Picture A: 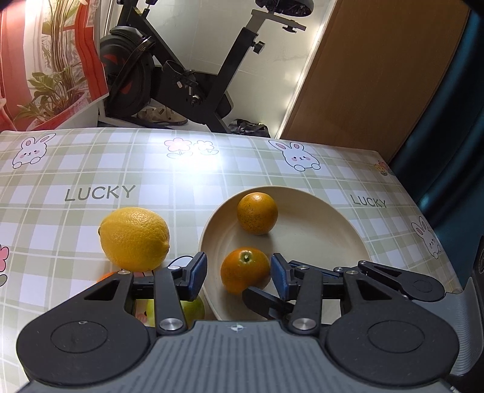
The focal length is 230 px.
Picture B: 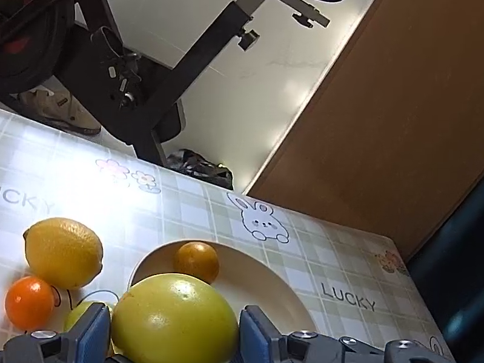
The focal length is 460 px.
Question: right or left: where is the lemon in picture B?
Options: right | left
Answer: left

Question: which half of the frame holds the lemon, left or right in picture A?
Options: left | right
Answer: left

